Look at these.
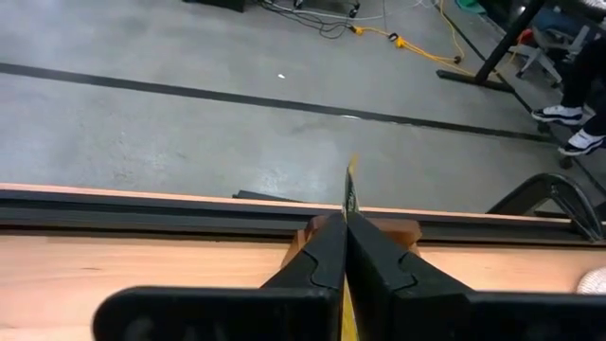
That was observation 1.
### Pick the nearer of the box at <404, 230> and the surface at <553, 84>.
Looks like the box at <404, 230>.

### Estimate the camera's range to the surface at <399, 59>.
It's roughly 2.29 meters from the lens.

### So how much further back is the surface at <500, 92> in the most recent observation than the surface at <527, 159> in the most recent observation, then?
0.52 meters more distance.

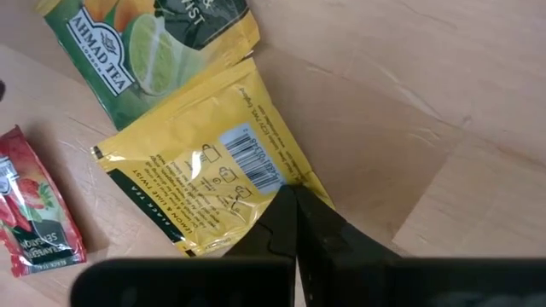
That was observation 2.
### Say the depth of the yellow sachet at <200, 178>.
About 0.11 meters.

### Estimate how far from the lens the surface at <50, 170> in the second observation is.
That's 0.14 meters.

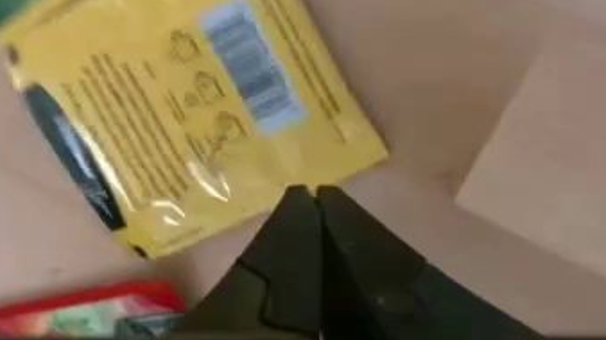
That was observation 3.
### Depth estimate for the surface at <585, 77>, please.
Looks like 0.12 meters.

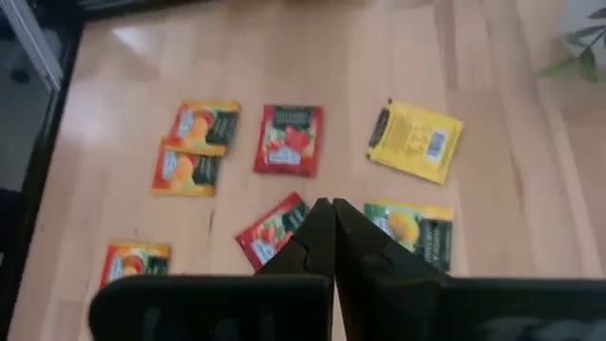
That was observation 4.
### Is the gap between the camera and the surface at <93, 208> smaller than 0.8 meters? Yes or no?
Yes.

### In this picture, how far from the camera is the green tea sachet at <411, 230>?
Around 0.27 meters.

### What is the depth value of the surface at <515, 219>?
It's about 0.26 meters away.

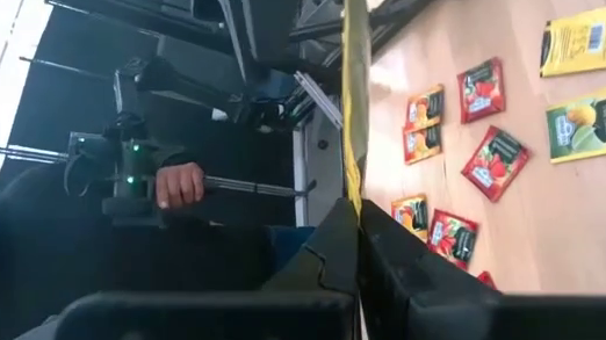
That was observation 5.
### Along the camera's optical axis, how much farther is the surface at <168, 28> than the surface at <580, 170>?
The surface at <168, 28> is 0.31 meters farther back.

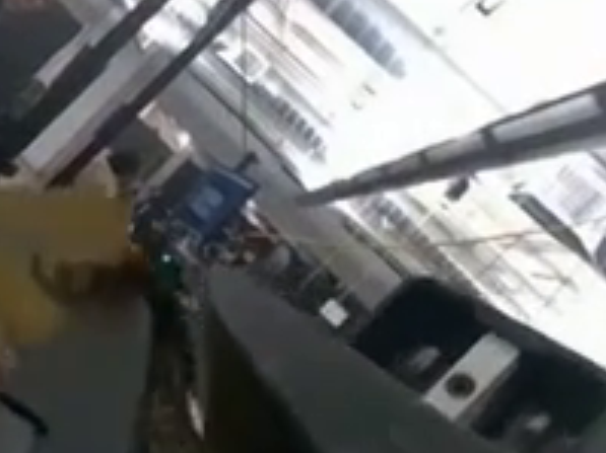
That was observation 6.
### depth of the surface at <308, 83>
About 4.95 meters.

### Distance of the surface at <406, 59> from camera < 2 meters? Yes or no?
No.

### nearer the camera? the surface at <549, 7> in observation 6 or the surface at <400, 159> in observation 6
The surface at <549, 7> in observation 6 is in front.

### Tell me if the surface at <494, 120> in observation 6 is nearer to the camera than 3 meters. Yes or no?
No.

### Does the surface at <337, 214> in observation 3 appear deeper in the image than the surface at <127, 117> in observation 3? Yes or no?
No.

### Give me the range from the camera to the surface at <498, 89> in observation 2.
The surface at <498, 89> in observation 2 sits about 0.08 meters away.

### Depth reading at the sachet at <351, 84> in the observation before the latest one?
Roughly 0.12 meters.

